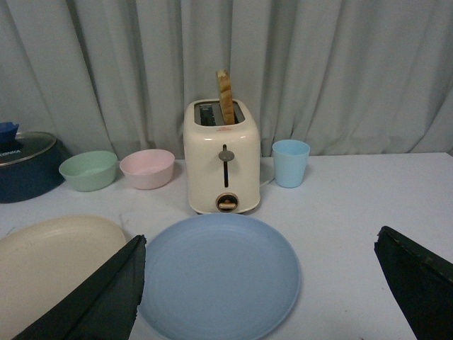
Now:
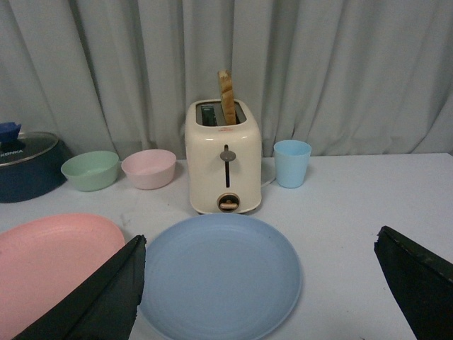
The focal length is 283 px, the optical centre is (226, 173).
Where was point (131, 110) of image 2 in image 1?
[129, 110]
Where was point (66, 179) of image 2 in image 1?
[64, 179]
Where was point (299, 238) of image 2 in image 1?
[298, 238]
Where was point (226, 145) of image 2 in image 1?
[224, 145]
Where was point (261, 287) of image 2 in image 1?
[260, 287]
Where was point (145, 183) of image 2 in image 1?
[144, 183]
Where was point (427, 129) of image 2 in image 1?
[425, 129]
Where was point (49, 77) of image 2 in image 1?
[47, 77]
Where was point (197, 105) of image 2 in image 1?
[195, 104]
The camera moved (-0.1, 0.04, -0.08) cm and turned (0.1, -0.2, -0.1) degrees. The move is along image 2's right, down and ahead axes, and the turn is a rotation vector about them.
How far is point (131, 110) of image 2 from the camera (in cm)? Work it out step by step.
In image 1: (129, 110)
Lens distortion: small
Corrected for the turn = (129, 110) rotated by (-0.1, 0.2, 0.1) degrees = (130, 110)
Parallax in x = 130 - 131 = -1 px, too small to triangulate
Depth by eye ≈ 64.9 cm
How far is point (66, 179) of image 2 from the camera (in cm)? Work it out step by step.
In image 1: (64, 179)
Lens distortion: small
Corrected for the turn = (64, 179) rotated by (-0.1, 0.2, 0.1) degrees = (65, 179)
Parallax in x = 65 - 66 = -1 px, too small to triangulate
Depth by eye ≈ 65.4 cm
